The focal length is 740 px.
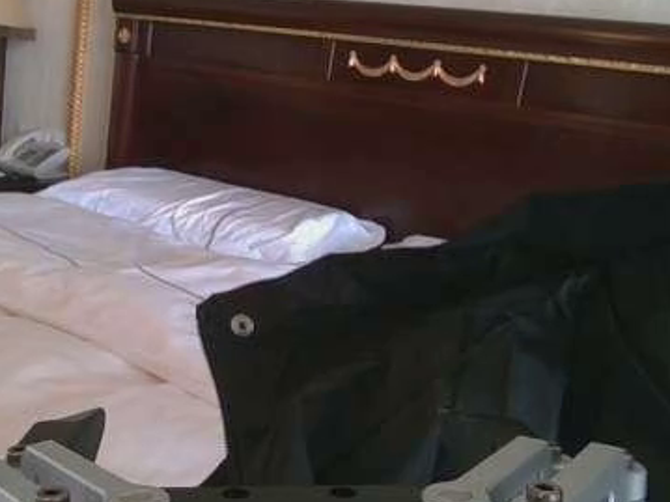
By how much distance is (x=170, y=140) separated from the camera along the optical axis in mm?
2191

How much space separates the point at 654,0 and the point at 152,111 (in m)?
1.346

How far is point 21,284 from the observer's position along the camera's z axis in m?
1.087

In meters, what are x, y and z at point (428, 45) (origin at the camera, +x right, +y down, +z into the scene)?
(0.217, -0.490, 1.799)

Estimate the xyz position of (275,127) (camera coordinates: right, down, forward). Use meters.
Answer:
(-0.167, -0.339, 2.027)

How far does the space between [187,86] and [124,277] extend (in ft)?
3.799

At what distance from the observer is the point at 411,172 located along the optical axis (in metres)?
1.883

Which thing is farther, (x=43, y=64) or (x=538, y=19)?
(x=43, y=64)

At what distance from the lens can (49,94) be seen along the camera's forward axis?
2.436 m

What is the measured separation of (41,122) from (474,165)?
4.998 feet

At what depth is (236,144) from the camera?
6.860 feet

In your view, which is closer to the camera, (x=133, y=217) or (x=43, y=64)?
(x=133, y=217)

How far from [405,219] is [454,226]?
12.4 centimetres

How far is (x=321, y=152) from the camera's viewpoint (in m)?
1.981

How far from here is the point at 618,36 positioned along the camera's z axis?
1.619 metres

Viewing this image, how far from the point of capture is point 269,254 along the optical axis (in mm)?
1599

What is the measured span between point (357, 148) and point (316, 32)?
1.040ft

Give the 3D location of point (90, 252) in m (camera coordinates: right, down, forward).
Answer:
(-0.434, 0.003, 1.262)

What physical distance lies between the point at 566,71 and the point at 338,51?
0.552 meters

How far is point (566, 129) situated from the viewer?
1.706 metres
